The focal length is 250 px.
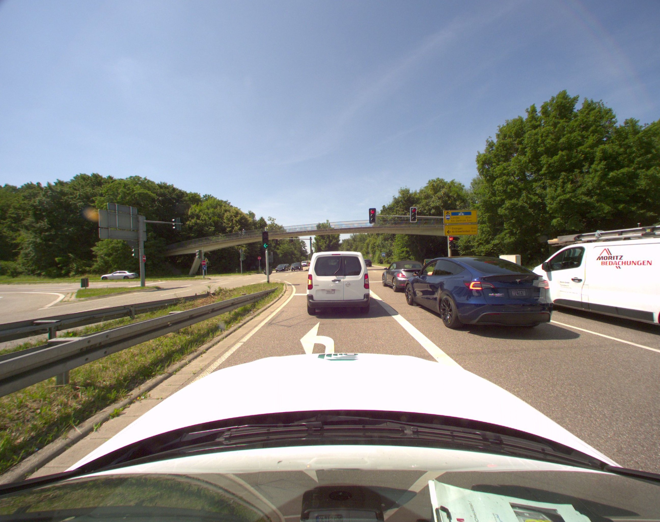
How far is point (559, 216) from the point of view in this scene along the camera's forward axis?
18.3 m

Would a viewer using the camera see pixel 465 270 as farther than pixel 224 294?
No

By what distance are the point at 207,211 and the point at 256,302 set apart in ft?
190

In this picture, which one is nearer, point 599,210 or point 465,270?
point 465,270

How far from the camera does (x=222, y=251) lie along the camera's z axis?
51414 mm

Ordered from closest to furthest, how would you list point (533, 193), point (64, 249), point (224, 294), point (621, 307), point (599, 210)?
point (621, 307) → point (224, 294) → point (599, 210) → point (533, 193) → point (64, 249)

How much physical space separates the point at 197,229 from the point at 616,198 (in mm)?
58219

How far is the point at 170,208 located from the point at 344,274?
56513mm

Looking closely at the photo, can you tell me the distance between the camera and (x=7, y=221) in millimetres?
52345

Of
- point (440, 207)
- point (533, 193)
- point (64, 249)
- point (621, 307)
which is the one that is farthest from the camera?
point (64, 249)

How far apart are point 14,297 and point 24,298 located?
374cm

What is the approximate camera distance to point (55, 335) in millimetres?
5681

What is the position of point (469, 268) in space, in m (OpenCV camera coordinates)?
(2.87, 0.18, 5.24)

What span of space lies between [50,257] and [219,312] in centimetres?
6190

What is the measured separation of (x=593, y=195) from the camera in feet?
61.9

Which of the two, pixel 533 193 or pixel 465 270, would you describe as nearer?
pixel 465 270

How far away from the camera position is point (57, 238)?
45.3 meters

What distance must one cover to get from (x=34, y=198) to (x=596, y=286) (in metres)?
81.9

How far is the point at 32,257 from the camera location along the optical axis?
148 ft

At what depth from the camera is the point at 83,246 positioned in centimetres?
4726

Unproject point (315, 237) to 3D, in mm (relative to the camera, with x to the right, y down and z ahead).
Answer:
(-3738, -4223, 48986)

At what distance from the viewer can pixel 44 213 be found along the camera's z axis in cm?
4564

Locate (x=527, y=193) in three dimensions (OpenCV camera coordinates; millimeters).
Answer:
(15165, -5152, 19445)
